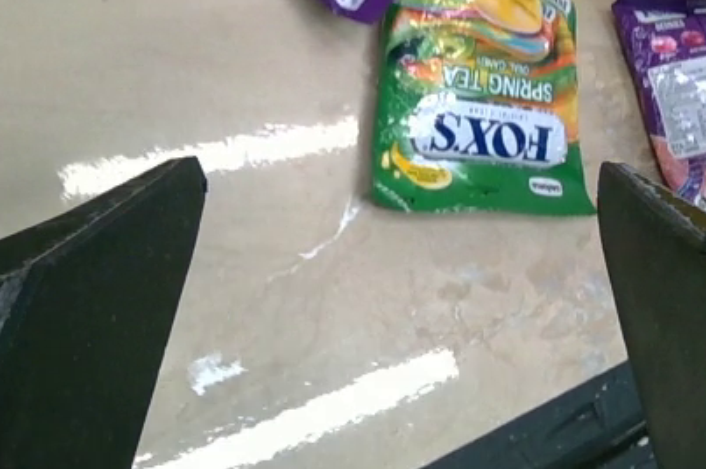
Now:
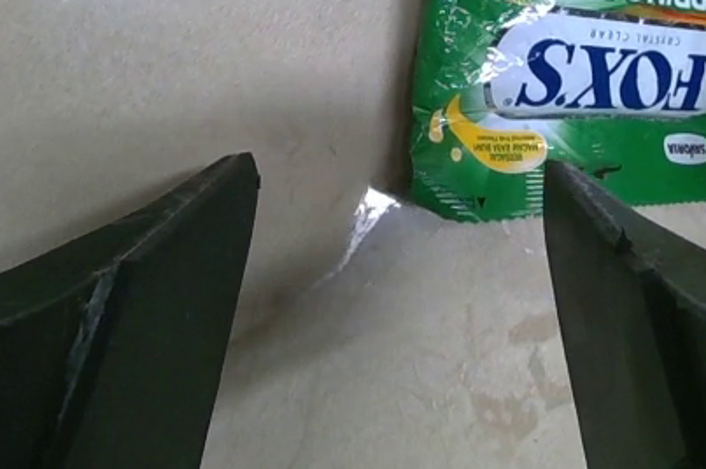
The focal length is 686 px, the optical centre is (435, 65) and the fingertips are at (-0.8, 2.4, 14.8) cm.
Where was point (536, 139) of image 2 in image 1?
[445, 171]
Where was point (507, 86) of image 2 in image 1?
[423, 138]
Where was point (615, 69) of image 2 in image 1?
[487, 131]
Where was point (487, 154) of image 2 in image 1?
[415, 177]
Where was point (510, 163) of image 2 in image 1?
[429, 183]
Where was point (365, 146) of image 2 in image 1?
[348, 173]
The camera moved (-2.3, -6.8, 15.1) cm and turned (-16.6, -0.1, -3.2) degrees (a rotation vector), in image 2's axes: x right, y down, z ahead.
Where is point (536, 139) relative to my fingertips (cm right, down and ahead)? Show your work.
In image 1: (445, 171)
Lens distortion: small
Without the rotation = (445, 171) rotated by (16.6, 0.1, 3.2) degrees = (446, -29)
Shift in y = -29 - 139 = -168 px
Pixels from centre = -29 - 65 = -94 px
Depth = (focal length * move down - pixels from centre * move ahead) / shift = (686 * (-6.8) - (-94) * 15.1) / (-168) = (-4664.8 - (-1419.4)) / (-168) = -3245.4 / (-168) = 19.3 cm
Right of the camera = (x - centre x) * depth / focal length = (536 - 435) * 19.3 / 686 = 2.8 cm
Down from the camera = (y - centre y) * depth / focal length = (139 - 65) * 19.3 / 686 = 2.1 cm
From the fingertips = (right, down, depth) - fingertips = (2.8, 2.1, 19.3) - (-0.8, 2.4, 14.8) = (3.6, -0.3, 4.5) cm
Would closing now pinch that exact spot? no
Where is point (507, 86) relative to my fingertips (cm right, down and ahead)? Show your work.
In image 1: (423, 138)
Lens distortion: small
Without the rotation = (423, 138) rotated by (16.6, 0.1, 3.2) degrees = (426, -63)
Shift in y = -63 - 86 = -149 px
Pixels from centre = -63 - 65 = -128 px
Depth = (focal length * move down - pixels from centre * move ahead) / shift = (686 * (-6.8) - (-128) * 15.1) / (-149) = (-4664.8 - (-1932.8)) / (-149) = -2732 / (-149) = 18.3 cm
Right of the camera = (x - centre x) * depth / focal length = (507 - 435) * 18.3 / 686 = 1.9 cm
Down from the camera = (y - centre y) * depth / focal length = (86 - 65) * 18.3 / 686 = 0.6 cm
From the fingertips = (right, down, depth) - fingertips = (1.9, 0.6, 18.3) - (-0.8, 2.4, 14.8) = (2.7, -1.8, 3.5) cm
Would closing now pinch that exact spot? no
